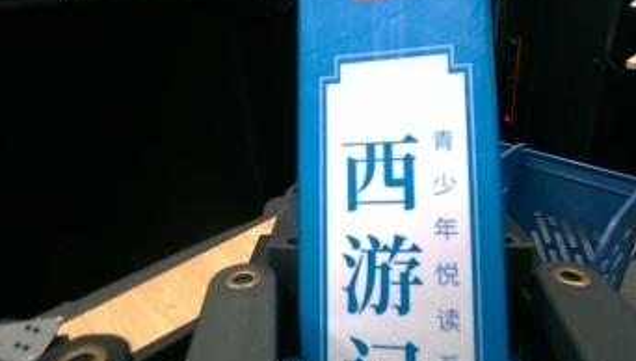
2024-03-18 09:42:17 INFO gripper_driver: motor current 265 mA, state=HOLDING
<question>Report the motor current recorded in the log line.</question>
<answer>The motor current recorded is 265 mA.</answer>
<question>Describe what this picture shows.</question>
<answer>A blue book or box with a white panel of Chinese characters stands upright between black gripper parts, with a blue slotted basket to the right and a wood-look surface to the left.</answer>
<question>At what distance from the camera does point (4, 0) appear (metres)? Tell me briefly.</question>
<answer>Point (4, 0) lies at roughly 0.980m from the camera.</answer>
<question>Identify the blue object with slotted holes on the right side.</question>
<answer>A plastic basket</answer>
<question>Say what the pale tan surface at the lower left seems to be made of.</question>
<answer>Wood, or a wood-look material</answer>
